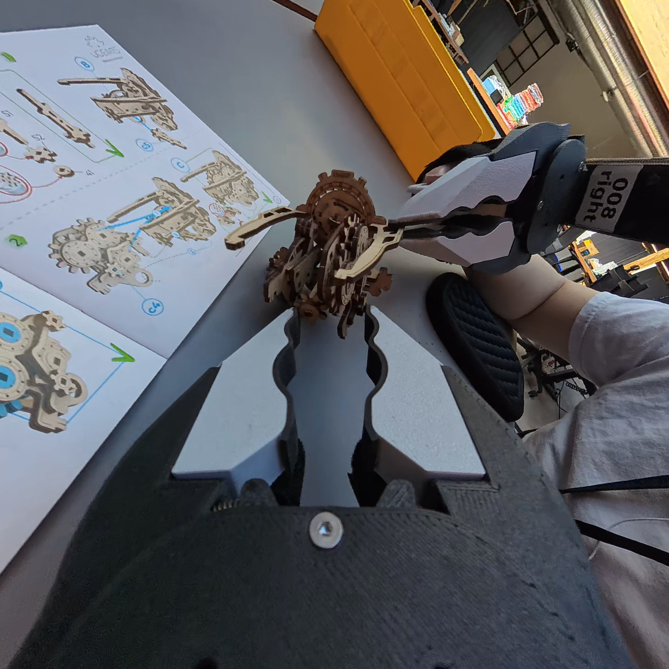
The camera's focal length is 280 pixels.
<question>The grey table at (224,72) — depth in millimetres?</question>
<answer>228</answer>
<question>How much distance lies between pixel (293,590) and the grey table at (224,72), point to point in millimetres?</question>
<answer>323</answer>
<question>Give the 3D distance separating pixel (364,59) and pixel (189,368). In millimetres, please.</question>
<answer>482</answer>
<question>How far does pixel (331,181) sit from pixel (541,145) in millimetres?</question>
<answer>132</answer>
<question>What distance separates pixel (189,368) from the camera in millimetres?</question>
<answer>127</answer>
